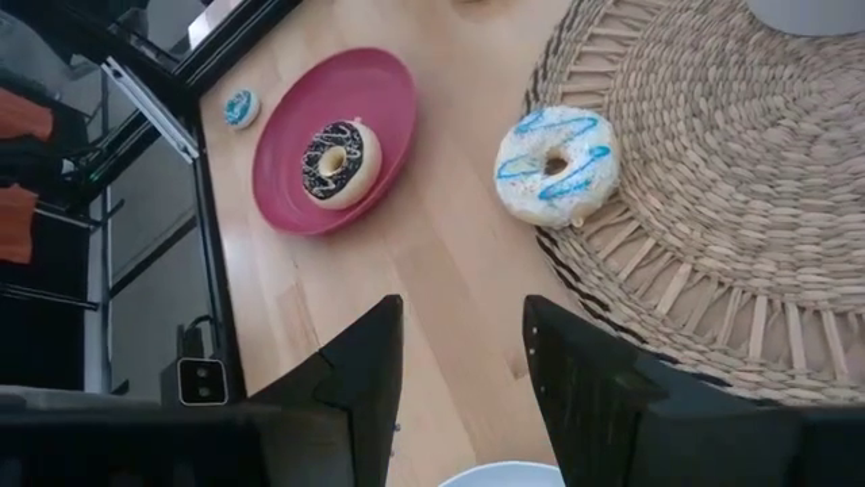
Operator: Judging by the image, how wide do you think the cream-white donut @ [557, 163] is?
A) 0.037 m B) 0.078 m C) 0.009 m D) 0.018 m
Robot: B
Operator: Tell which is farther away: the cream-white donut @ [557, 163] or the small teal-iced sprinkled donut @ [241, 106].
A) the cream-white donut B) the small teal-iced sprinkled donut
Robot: B
